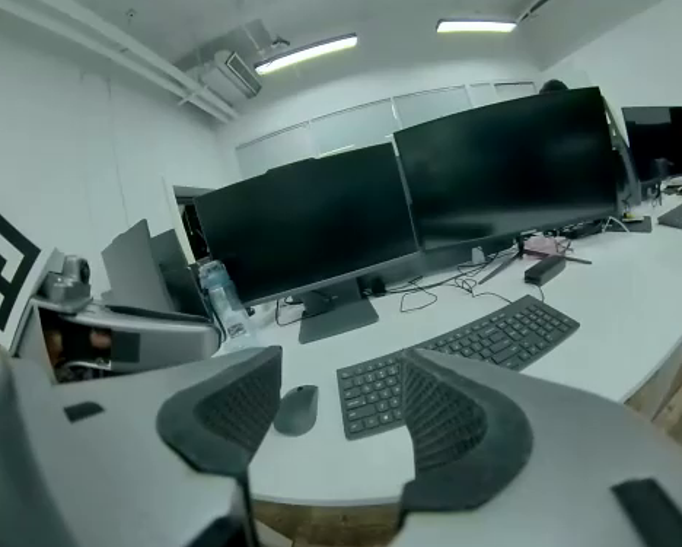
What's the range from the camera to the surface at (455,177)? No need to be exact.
I'd estimate 51 centimetres.
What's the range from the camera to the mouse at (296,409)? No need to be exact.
I'd estimate 32 centimetres.
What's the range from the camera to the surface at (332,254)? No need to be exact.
I'd estimate 56 centimetres.
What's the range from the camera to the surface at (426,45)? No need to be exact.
I'd estimate 204 centimetres.
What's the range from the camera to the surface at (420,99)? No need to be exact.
I'd estimate 237 centimetres.
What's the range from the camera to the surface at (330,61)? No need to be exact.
I'd estimate 224 centimetres.
